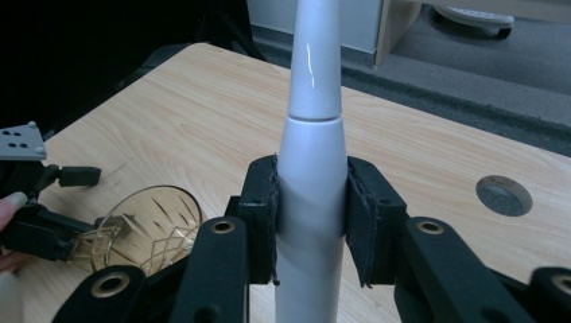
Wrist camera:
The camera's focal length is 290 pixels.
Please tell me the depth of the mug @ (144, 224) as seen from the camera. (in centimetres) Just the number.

23.9

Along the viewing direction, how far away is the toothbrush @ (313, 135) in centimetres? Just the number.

8.2

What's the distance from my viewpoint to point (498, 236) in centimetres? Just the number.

27.2

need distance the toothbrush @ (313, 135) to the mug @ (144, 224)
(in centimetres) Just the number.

20.8

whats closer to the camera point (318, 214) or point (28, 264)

point (318, 214)

